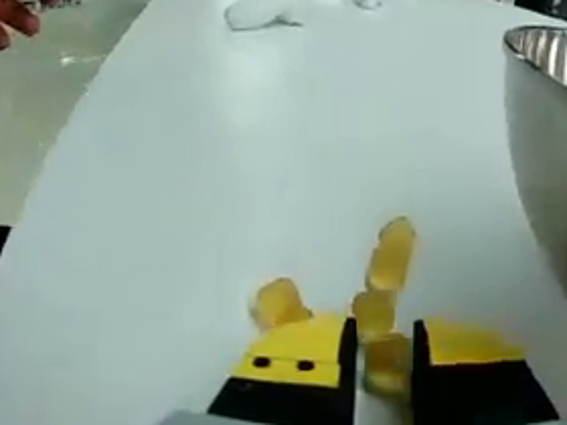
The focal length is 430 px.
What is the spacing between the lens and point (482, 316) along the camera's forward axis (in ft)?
0.441

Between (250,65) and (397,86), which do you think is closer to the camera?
(397,86)

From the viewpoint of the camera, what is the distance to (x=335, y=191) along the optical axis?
7.98 inches

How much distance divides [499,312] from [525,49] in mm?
93

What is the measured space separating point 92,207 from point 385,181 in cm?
14.3

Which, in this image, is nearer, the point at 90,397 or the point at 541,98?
the point at 541,98

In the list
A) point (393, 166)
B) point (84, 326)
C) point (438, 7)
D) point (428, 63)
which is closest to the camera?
point (84, 326)

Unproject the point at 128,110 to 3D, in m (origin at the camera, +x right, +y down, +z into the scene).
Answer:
(-0.107, -0.063, 0.272)

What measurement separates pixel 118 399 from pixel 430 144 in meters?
0.218

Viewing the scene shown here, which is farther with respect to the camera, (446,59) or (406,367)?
(446,59)

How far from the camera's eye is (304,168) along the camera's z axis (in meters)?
0.219

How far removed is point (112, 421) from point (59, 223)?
9.7 centimetres

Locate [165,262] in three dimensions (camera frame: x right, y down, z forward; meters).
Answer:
(-0.045, 0.020, 0.158)

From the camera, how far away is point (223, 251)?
0.542 feet

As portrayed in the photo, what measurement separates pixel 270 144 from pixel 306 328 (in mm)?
154

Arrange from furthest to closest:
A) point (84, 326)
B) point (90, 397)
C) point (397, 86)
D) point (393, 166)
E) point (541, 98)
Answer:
point (397, 86) > point (393, 166) > point (84, 326) > point (90, 397) > point (541, 98)

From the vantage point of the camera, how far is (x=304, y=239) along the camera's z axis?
6.80 inches

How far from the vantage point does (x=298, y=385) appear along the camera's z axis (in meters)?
0.079

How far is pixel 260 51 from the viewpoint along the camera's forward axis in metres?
0.412

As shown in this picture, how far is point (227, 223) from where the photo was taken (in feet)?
0.589

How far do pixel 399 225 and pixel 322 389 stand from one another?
0.112 m

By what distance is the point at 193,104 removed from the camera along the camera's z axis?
28.6 cm

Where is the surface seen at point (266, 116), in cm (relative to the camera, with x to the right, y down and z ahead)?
(-1.2, -6.2, 27.4)
